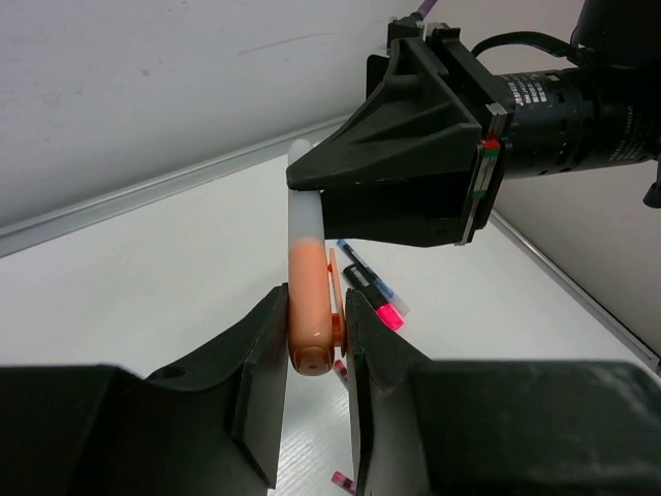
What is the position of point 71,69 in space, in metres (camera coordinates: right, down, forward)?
(-0.278, -0.189, 0.424)

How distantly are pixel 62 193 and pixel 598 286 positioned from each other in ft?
2.792

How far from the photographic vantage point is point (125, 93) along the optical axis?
0.483 m

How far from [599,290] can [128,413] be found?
830 mm

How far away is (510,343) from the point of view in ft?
1.835

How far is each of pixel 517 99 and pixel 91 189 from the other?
1.782 ft

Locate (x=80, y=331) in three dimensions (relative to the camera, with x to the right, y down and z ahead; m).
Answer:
(-0.269, 0.087, 0.424)

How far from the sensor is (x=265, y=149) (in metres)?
0.680

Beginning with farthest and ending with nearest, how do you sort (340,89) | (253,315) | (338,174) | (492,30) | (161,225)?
1. (340,89)
2. (492,30)
3. (161,225)
4. (338,174)
5. (253,315)

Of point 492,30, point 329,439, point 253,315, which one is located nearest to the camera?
point 253,315

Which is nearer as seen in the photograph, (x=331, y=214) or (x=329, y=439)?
(x=331, y=214)

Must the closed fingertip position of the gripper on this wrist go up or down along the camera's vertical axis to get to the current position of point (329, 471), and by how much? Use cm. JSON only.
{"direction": "down", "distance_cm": 20.8}

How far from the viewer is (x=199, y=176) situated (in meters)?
0.607

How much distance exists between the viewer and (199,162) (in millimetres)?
637

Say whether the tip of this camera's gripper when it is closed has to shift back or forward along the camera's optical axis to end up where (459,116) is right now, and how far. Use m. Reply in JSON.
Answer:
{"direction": "forward", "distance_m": 0.021}

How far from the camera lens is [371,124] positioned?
0.619 ft

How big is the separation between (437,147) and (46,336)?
440 mm

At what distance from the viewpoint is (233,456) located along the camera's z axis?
0.221 feet

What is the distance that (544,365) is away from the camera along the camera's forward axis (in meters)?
0.034

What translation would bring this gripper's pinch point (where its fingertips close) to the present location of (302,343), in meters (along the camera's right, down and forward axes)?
(-0.003, 0.010, -0.026)

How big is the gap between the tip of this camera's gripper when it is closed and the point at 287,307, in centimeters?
1.6

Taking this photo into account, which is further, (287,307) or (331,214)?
(331,214)

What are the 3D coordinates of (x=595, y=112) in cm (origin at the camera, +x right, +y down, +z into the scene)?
(13.0, -6.8, 19.9)

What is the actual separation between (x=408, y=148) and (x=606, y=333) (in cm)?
62.2

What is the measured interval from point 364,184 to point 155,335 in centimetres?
36.3

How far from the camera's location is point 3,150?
1.427ft

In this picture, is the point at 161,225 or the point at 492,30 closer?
the point at 161,225
